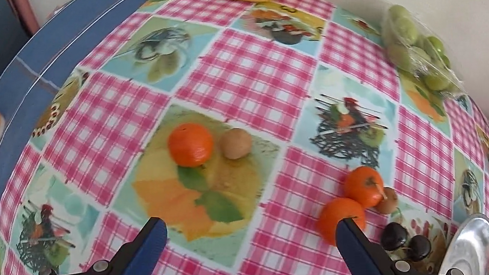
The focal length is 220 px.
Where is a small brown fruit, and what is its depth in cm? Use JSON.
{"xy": [235, 143], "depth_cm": 17.5}
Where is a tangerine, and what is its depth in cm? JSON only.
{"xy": [189, 143], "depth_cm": 16.2}
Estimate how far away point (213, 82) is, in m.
0.22
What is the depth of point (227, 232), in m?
0.17
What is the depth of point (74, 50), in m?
0.23
